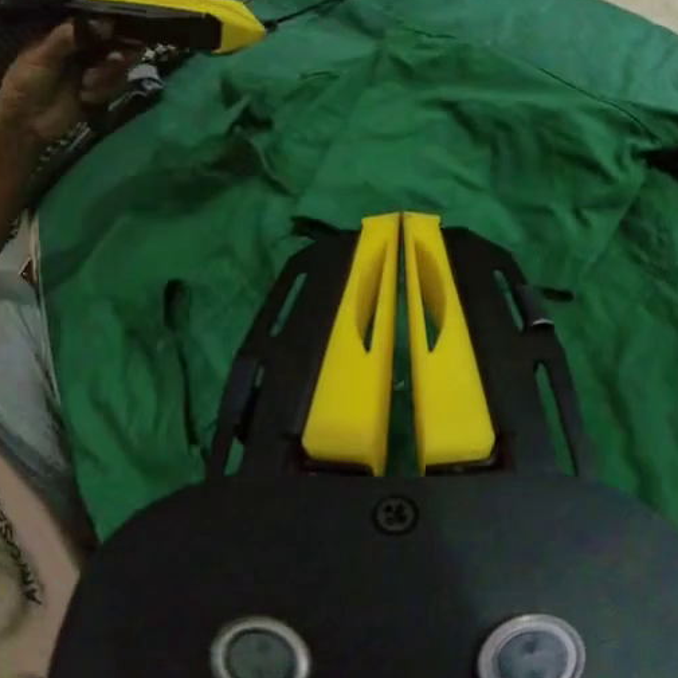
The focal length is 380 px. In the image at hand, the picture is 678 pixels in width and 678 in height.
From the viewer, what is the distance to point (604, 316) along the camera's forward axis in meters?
0.265

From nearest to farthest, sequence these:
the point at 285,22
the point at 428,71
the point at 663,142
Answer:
the point at 663,142 < the point at 428,71 < the point at 285,22

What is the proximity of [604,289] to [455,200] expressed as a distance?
6.08 inches

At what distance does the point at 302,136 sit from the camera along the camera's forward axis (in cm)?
38.1

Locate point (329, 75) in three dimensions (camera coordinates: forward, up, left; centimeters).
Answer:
(39.3, 32.3, 2.2)

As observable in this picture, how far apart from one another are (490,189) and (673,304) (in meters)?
0.195

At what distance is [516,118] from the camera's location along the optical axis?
0.282 meters

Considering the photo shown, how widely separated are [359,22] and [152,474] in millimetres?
722

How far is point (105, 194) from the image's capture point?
1.971ft

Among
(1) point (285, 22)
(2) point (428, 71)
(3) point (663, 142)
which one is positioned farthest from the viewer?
(1) point (285, 22)

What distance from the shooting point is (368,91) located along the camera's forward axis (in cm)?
36.6

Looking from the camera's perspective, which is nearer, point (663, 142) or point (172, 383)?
point (663, 142)

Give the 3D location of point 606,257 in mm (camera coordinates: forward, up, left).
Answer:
(268, 59, -231)

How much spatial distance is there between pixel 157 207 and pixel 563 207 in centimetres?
48.8

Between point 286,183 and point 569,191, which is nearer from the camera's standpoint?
point 569,191

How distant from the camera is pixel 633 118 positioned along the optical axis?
0.231 m

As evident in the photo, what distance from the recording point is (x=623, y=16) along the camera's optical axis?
28.3 centimetres

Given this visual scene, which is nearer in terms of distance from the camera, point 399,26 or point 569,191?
point 569,191

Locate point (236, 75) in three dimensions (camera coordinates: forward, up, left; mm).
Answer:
(465, 380, 171)

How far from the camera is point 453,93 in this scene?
0.319m

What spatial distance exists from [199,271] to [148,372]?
132 millimetres

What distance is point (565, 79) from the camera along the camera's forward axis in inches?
12.32

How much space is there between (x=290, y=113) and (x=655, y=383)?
1.565 feet
